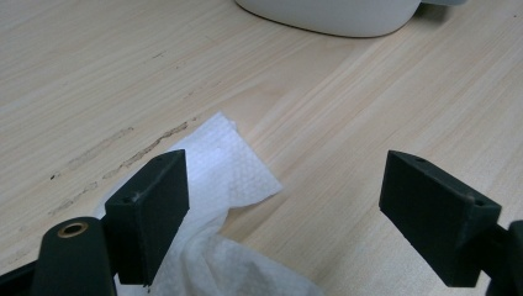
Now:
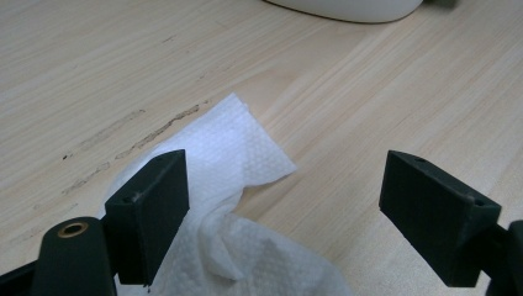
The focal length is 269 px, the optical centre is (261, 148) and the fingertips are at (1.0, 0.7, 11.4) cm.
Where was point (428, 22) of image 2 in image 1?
[416, 36]
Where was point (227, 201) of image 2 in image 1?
[212, 223]
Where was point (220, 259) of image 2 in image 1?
[203, 283]
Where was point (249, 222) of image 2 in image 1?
[234, 244]
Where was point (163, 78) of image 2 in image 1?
[152, 95]
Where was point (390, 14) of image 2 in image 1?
[379, 29]
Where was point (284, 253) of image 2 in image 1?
[267, 276]
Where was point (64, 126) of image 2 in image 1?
[53, 145]
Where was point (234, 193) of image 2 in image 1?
[220, 214]
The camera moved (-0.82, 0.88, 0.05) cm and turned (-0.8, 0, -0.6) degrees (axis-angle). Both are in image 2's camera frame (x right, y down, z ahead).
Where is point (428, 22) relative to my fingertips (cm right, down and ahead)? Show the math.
Same point in image 1: (416, 36)
Lens distortion: small
Corrected for the turn = (416, 36) rotated by (0.8, 0, 0.6) degrees = (418, 33)
Disparity in y = 33 - 22 = 11 px
Pixels from centre = 33 - 148 = -115 px
Depth = (focal length * move down - pixels from centre * move ahead) / disparity = (269 * 0.88 - (-115) * 0.05) / 11 = (236.72 - (-5.75)) / 11 = 242.47 / 11 = 22.0 cm
Right of the camera ≈ 13.8 cm
Down from the camera ≈ -10.5 cm
Offset = (right, down, depth) - fingertips = (13.8, -10.5, 22.0) - (1.0, 0.7, 11.4) = (12.8, -11.2, 10.6) cm
Between the fingers? no
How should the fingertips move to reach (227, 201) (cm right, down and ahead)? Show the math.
Same point in image 1: (212, 223)
Lens distortion: small
Corrected for the turn = (212, 223) rotated by (0.8, 0, 0.6) degrees = (211, 218)
Disparity in y = 218 - 201 = 17 px
Pixels from centre = 218 - 148 = 70 px
Depth = (focal length * move down - pixels from centre * move ahead) / disparity = (269 * 0.88 - 70 * 0.05) / 17 = (236.72 - 3.5) / 17 = 233.22 / 17 = 13.7 cm
Right of the camera = (x - centre x) * depth / focal length = (227 - 261) * 13.7 / 269 = -1.7 cm
Down from the camera = (y - centre y) * depth / focal length = (201 - 148) * 13.7 / 269 = 2.7 cm
Offset = (right, down, depth) - fingertips = (-1.7, 2.7, 13.7) - (1.0, 0.7, 11.4) = (-2.7, 2.0, 2.3) cm
Between the fingers? no
